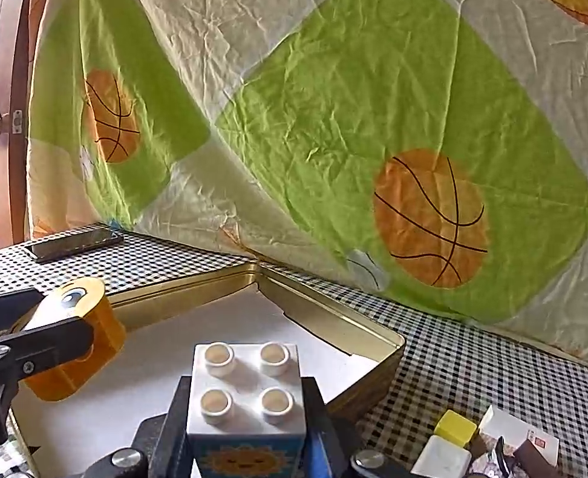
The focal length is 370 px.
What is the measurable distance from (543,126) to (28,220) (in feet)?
3.122

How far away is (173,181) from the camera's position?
21.83 inches

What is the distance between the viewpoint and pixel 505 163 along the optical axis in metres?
0.384

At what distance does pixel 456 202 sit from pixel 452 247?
2.12 inches

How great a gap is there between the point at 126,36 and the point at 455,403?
2.251 feet

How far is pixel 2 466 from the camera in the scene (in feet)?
0.467

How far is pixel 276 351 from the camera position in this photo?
0.334ft

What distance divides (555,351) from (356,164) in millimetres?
372

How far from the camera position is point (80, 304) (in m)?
0.151

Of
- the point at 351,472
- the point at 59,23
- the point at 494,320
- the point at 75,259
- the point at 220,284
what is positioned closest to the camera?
the point at 351,472

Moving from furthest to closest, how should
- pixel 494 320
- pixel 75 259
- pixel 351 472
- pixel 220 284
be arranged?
pixel 75 259, pixel 494 320, pixel 220 284, pixel 351 472

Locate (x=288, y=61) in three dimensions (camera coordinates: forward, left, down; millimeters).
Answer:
(443, 1, -230)

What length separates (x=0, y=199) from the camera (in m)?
0.659

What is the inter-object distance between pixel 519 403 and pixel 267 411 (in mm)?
353

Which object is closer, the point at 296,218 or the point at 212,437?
the point at 212,437

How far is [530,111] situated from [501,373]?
0.995 ft

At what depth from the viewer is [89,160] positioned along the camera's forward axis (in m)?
0.590

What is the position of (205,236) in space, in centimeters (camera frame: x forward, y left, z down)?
(56.7, 13.6, -0.5)

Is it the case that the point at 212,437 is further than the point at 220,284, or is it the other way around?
the point at 220,284

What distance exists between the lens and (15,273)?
39.7 centimetres

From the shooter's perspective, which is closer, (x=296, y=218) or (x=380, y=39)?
(x=380, y=39)

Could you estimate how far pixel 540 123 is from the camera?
35.9 cm

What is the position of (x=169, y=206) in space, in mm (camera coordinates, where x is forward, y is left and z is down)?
(567, 195, -55)
